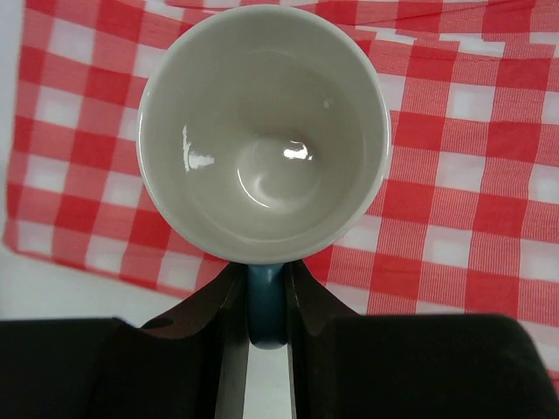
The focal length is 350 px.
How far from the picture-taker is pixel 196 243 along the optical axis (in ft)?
0.371

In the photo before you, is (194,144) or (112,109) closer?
(194,144)

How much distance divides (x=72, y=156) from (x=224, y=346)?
0.272 metres

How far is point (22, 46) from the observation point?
0.883ft

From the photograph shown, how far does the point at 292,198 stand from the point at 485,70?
0.207 m

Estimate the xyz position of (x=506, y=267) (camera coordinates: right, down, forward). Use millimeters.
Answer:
(158, 39, 239)

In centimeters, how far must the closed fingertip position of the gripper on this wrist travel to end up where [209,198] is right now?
3.6

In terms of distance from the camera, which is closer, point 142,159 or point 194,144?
point 142,159

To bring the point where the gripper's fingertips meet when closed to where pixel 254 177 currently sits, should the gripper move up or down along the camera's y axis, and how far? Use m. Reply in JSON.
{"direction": "up", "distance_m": 0.034}

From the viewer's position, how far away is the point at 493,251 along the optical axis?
0.242 m

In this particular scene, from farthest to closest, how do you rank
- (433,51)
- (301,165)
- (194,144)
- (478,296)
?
(433,51) > (478,296) > (301,165) > (194,144)

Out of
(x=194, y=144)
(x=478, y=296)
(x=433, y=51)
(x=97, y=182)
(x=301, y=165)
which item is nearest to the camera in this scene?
(x=194, y=144)

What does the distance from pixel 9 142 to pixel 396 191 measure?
1.132ft

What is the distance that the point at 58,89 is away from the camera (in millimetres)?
275

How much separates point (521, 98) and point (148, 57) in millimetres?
294

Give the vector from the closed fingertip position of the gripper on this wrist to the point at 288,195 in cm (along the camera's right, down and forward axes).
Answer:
(0.8, -2.6, 0.3)

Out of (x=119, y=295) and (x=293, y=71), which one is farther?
(x=119, y=295)

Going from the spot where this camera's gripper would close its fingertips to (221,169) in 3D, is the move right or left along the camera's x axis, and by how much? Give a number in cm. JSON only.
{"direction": "left", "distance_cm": 2.0}

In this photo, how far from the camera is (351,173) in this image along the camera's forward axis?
12.8cm

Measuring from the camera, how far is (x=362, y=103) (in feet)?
0.383

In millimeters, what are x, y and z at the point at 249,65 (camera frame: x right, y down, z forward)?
(-11, -53, 124)

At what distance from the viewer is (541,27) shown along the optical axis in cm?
25.4

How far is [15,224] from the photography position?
0.920 ft

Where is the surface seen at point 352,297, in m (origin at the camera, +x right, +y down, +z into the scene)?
(0.052, 0.062, 0.250)

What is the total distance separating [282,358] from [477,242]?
0.555 ft

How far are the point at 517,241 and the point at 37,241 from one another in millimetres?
369

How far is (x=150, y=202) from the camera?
0.280 meters
